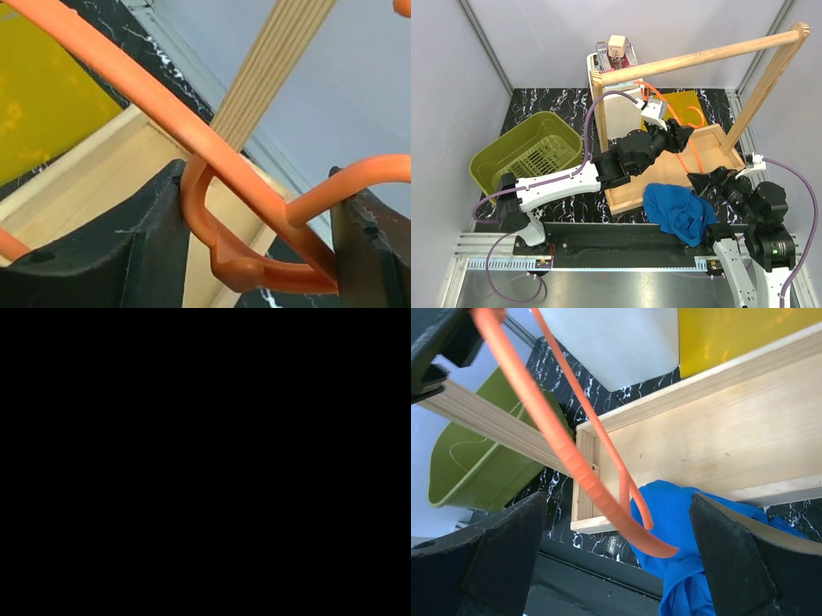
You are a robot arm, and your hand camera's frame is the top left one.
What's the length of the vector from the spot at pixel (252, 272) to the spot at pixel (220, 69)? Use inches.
roughly 26.7 inches
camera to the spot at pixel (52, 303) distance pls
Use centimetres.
roughly 4.9 centimetres
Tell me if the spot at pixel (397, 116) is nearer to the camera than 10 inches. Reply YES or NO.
NO
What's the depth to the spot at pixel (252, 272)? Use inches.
roughly 5.4 inches
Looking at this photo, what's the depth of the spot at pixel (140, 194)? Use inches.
roughly 4.6 inches
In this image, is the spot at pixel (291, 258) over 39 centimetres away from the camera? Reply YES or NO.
YES
